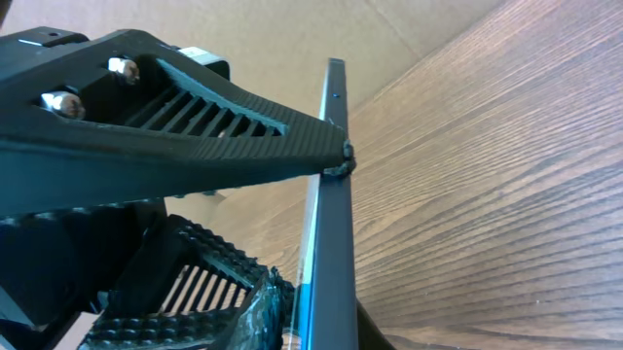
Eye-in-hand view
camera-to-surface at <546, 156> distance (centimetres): 24.4
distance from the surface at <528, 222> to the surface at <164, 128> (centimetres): 25.4
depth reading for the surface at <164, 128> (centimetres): 7.7
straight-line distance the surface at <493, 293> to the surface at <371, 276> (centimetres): 12.3
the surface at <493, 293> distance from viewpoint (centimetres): 22.5
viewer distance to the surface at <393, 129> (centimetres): 42.9
